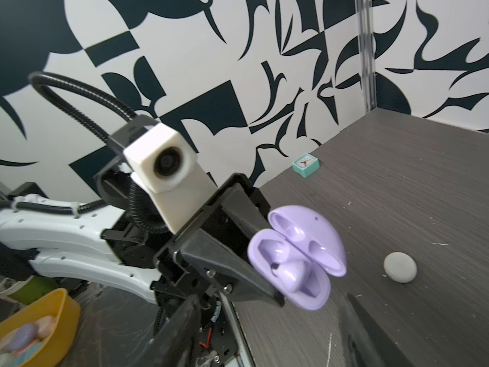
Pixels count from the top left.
<question>Relative to the gripper, is the earbud on the left? Write 1 for yes and 0 for no.</question>
<answer>0</answer>
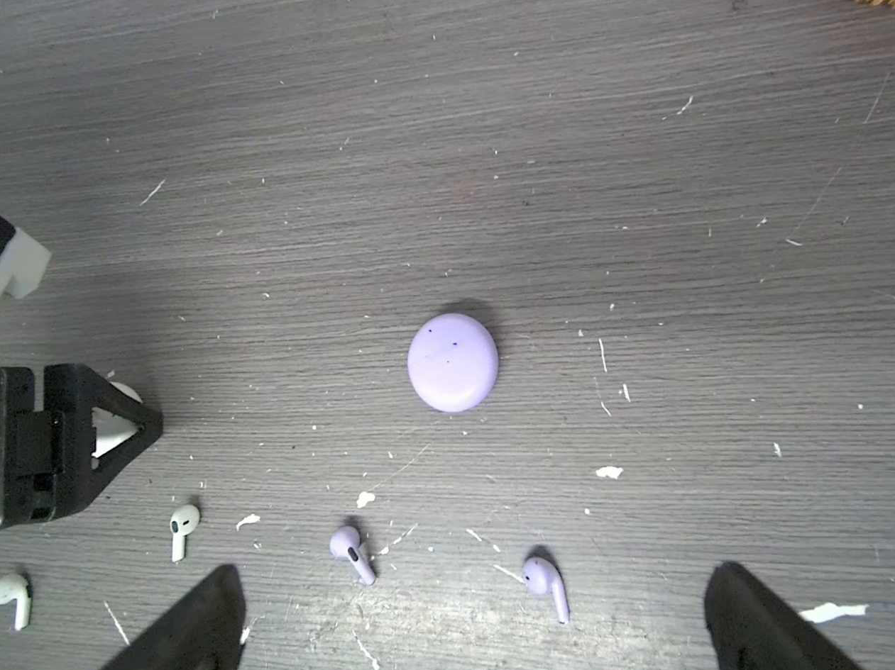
<question>Relative to the gripper, is the white earbud seen at 11,587 on the left? Write 1 for yes and 0 for no.</question>
<answer>1</answer>
